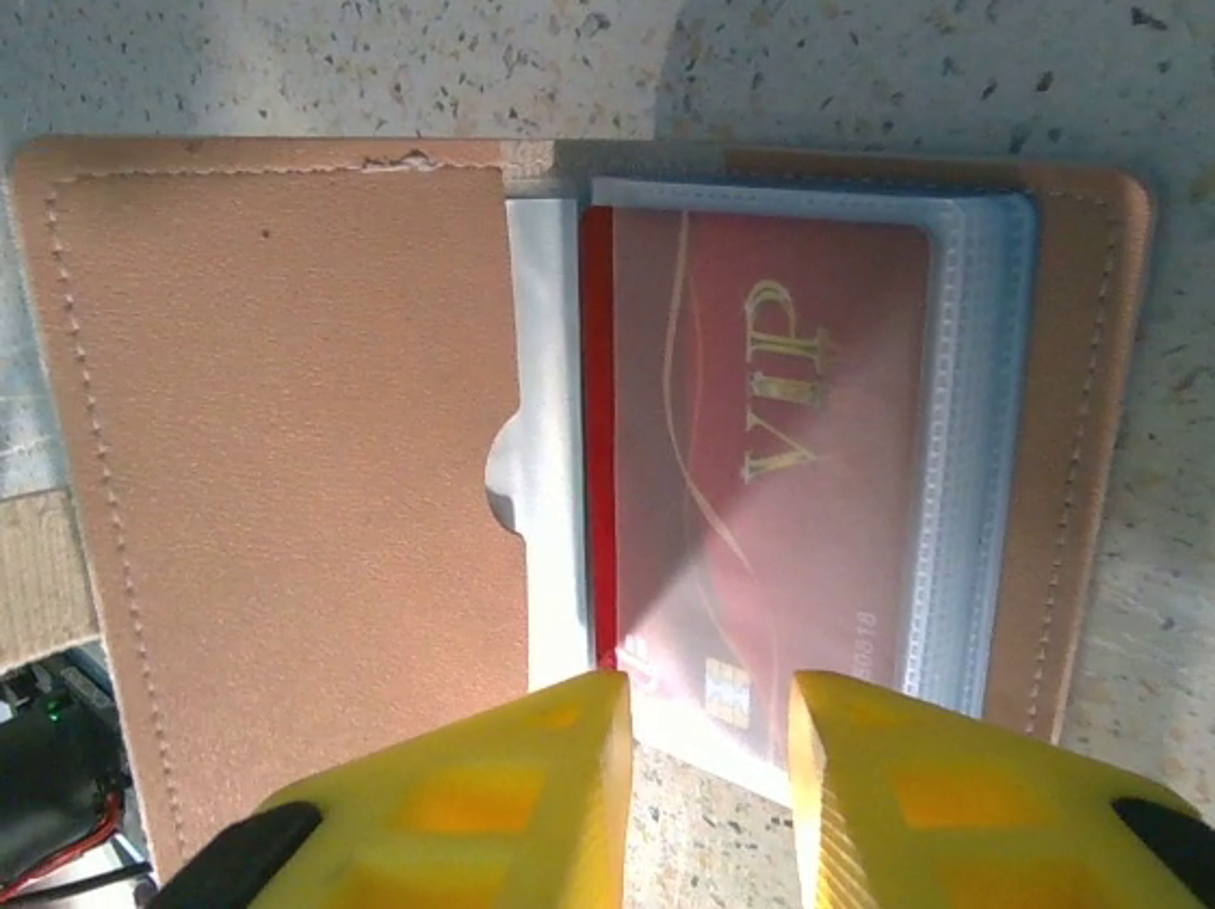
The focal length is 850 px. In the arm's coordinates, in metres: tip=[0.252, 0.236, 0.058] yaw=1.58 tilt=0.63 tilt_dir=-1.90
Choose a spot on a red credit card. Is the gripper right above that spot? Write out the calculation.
Red credit card: pixel (759, 455)
Going straight down, the gripper lands at: (842, 592)
Error right in the picture: about -0.012 m
Error up in the picture: about 0.019 m
Picture right, in the arm's axes = (cos(yaw), sin(yaw)) = (cos(1.58), sin(1.58)) = (-0.009, 1.000)
Picture up, in the arm's axes = (-sin(yaw), cos(yaw)) = (-1.000, -0.009)
Move = error right * picture right + error up * picture up = -0.012 * (-0.009, 1.000) + 0.019 * (-1.000, -0.009) = (-0.019, -0.012) m
New position = tip + move = (0.252, 0.236) + (-0.019, -0.012) = (0.233, 0.224) m
Distance to move = sqrt((-0.019)^2 + (-0.012)^2) = 0.022 m
Lined up (within 0.02 m)? 0.022 >= 0.02, so no
